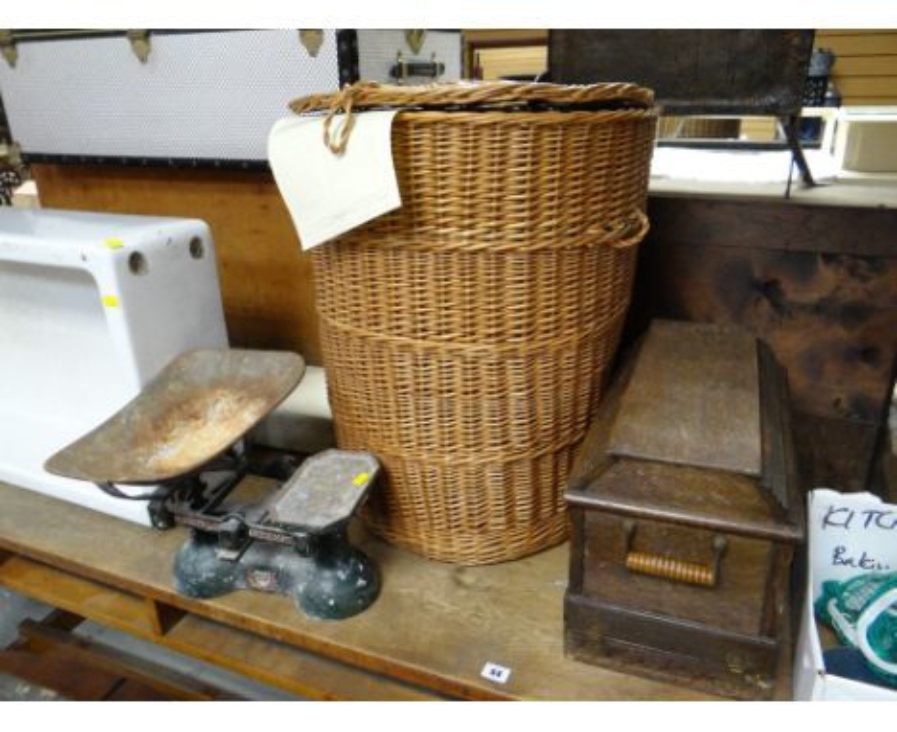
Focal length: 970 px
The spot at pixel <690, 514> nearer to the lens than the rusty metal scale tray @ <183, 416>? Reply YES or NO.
YES
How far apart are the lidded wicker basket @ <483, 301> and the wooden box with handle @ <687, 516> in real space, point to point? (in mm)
They're about 313 mm apart.
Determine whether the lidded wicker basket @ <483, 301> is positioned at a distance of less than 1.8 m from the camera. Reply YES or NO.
YES
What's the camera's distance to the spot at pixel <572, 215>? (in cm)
Roughly 105 cm.
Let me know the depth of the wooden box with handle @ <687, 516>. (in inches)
About 39 in.
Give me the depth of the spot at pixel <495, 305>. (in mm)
1069 mm or so.
